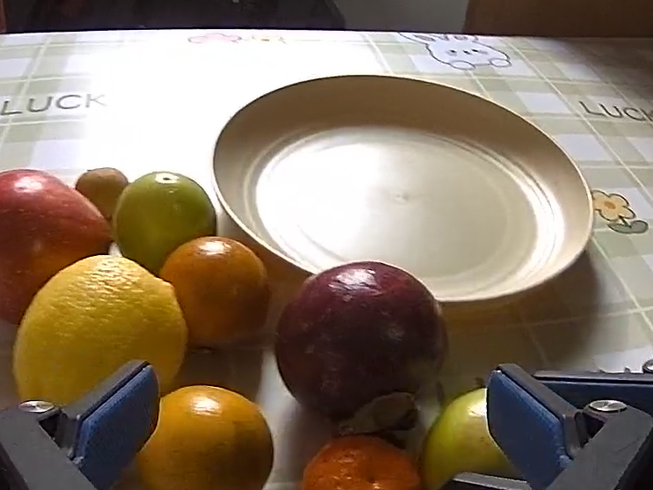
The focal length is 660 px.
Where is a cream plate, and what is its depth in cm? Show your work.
Position in the image: (545, 231)
Edges: (215, 141), (591, 228)
Apparent size = sqrt((591 - 215)**2 + (228 - 141)**2) = 386 px
True size ~ 19.3 cm
Distance = focal length * true size / apparent size = 660 * 19.3 / 386 = 33.0 cm
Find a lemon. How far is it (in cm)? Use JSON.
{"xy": [101, 328], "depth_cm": 19.5}
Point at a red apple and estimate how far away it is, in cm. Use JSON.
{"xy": [31, 240], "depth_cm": 22.3}
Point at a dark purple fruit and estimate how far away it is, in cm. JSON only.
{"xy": [360, 337], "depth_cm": 20.2}
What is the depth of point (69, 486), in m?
0.076
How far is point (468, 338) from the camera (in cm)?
27.5
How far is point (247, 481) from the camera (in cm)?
18.6
